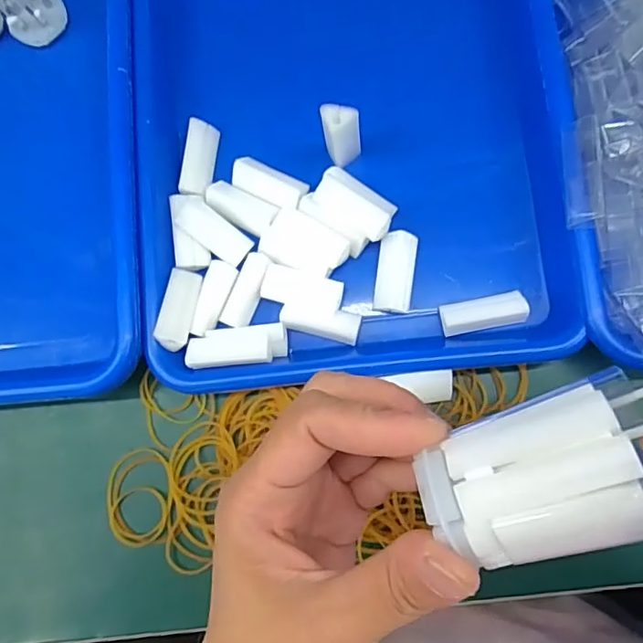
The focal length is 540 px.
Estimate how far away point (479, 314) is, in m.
0.291
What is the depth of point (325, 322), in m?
0.300
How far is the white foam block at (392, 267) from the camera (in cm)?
30.9
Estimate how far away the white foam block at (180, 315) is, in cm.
30.6
